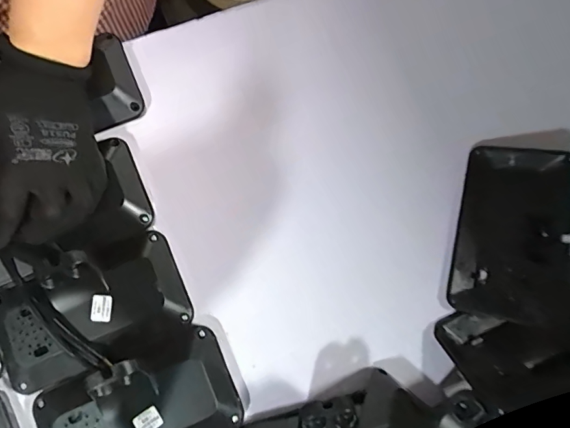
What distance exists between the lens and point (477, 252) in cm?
42.6

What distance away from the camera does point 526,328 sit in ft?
1.289

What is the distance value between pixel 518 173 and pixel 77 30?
0.402 m

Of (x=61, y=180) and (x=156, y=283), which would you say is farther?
(x=156, y=283)

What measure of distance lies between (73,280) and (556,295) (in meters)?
0.409

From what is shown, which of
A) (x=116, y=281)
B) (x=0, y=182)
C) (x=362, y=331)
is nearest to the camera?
(x=0, y=182)

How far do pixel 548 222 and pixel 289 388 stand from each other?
0.904 feet

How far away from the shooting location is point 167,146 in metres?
0.419

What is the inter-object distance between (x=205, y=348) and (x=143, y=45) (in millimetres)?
295

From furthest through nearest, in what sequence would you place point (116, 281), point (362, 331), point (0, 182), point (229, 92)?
point (229, 92), point (362, 331), point (116, 281), point (0, 182)

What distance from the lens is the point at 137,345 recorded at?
351 millimetres

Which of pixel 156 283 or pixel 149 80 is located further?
pixel 149 80

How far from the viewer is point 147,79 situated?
1.371 ft

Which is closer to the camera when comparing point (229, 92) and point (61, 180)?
point (61, 180)

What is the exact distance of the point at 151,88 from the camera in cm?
41.8

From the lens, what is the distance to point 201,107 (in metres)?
0.444

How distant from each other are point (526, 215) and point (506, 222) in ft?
0.055

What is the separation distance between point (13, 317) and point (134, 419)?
0.128m

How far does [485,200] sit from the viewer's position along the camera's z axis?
17.20 inches

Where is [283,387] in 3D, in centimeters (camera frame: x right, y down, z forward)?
(-0.2, 15.2, 38.3)

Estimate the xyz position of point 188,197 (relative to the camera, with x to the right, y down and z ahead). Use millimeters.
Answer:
(-93, -16, 415)

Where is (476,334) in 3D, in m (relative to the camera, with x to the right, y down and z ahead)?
(0.172, 0.109, 0.413)

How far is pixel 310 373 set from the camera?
39.0 cm
